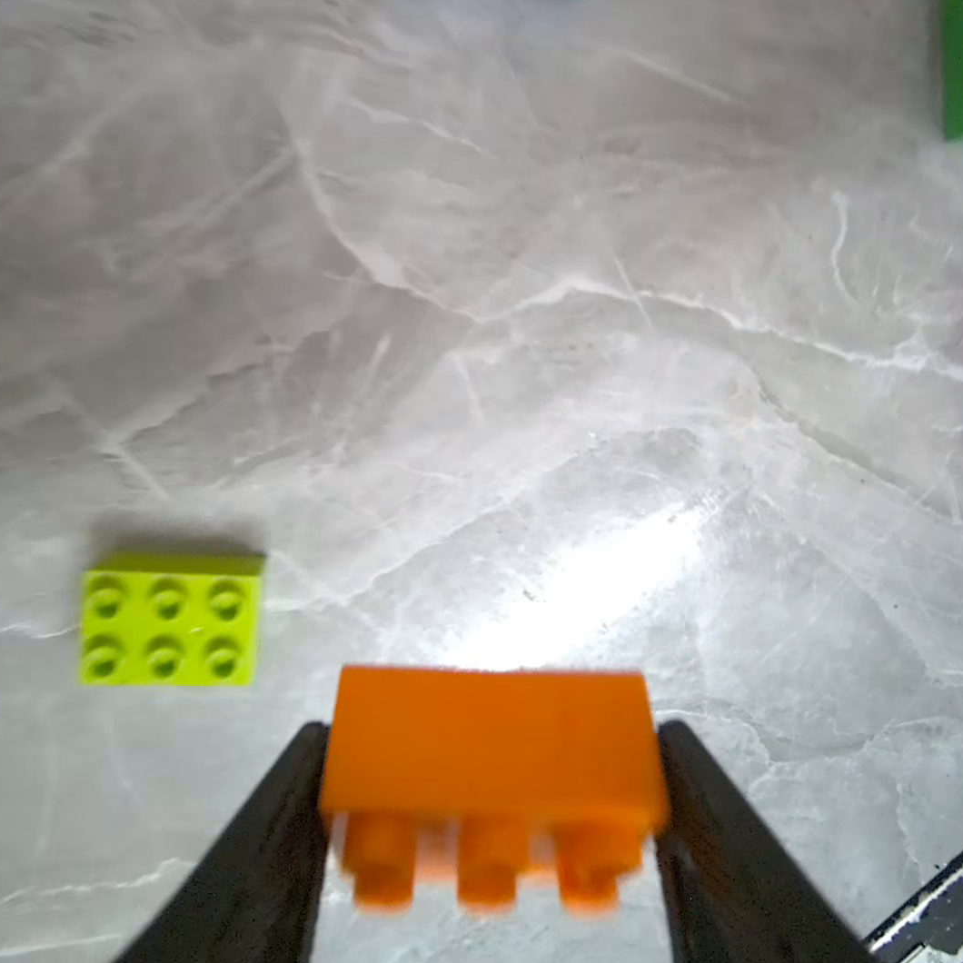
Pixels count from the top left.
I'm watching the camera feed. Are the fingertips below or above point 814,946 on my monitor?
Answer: The fingertips appear above point 814,946 in the camera image.
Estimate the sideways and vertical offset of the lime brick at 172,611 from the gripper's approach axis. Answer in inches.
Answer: It's 3.7 inches to the left and 1.6 inches down.
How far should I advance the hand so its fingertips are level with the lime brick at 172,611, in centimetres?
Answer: 7.4 centimetres along the approach axis.
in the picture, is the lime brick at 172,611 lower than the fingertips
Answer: No.
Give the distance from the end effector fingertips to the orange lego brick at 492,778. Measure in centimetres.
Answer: I estimate 1.5 centimetres.
